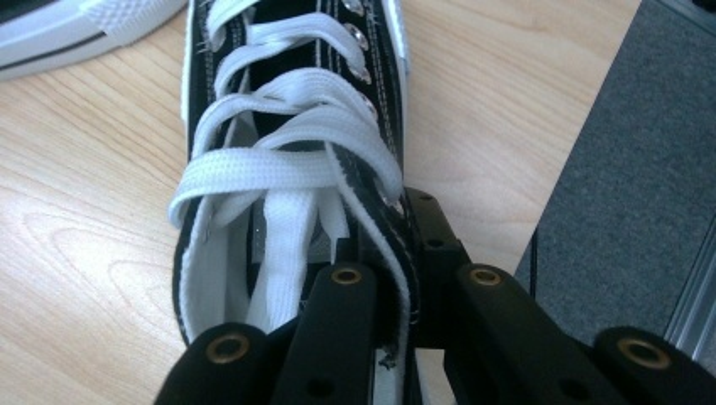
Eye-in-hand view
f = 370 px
how far away is the surface at (141, 172) from the camera in this shot
Answer in cm.
=> 17.6
Of the two, the surface at (451, 282) and the surface at (205, 80), which is closest to the camera?
=> surface at (451, 282)
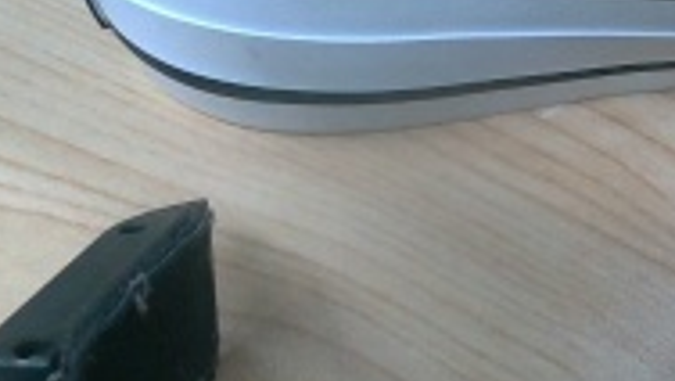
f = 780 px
how far away is the surface at (432, 138) from the camera in this shot
Answer in cm.
=> 12.0
